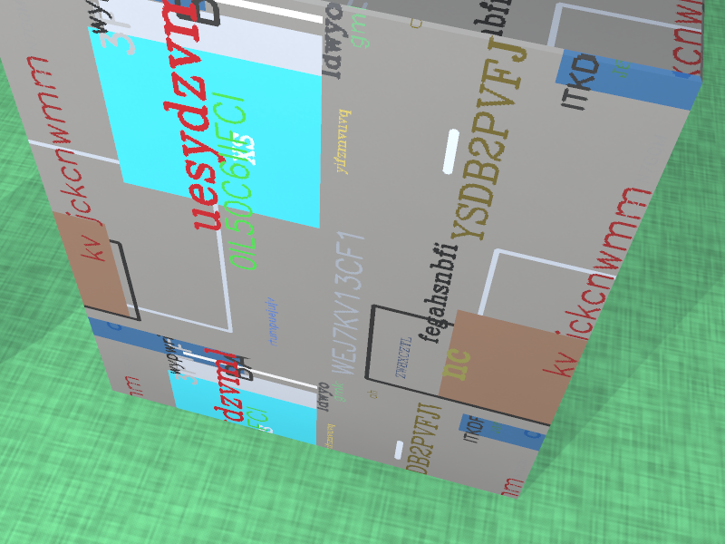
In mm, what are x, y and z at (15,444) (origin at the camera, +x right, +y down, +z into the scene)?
(-130, 65, 324)

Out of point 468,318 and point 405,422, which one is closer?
point 468,318

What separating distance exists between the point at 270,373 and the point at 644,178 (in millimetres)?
153

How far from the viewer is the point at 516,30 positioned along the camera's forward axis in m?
0.176

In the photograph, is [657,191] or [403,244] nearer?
[403,244]

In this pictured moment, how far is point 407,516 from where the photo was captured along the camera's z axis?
314 mm

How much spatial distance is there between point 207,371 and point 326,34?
0.158m

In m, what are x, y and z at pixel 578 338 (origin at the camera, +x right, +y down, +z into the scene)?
(0.060, 0.018, 0.239)

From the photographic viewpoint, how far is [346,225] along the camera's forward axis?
229mm

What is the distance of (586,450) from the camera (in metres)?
0.334

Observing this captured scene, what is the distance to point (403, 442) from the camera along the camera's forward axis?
0.309 metres

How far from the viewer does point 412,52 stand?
0.597ft

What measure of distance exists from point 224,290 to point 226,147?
6.2 centimetres

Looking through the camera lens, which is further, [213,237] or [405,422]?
[405,422]

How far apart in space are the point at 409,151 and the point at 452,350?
7.8 centimetres

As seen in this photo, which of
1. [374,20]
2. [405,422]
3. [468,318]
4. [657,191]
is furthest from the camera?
[657,191]

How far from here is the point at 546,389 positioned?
26.1 cm

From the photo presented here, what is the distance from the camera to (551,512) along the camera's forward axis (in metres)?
0.317

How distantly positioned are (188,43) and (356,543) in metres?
0.189

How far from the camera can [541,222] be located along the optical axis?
0.687 feet

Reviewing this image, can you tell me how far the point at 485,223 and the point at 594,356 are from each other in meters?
0.169

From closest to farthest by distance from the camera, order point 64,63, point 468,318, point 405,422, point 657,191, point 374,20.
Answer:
point 374,20 → point 64,63 → point 468,318 → point 405,422 → point 657,191

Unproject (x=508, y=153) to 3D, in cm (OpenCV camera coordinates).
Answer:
(3.3, -2.7, 19.6)
